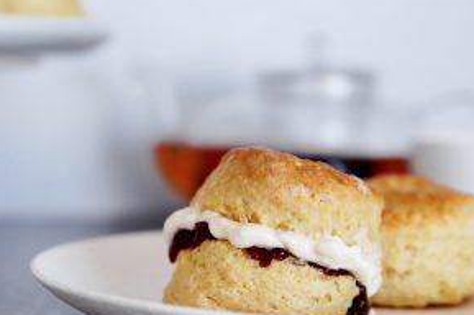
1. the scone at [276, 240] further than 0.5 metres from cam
yes
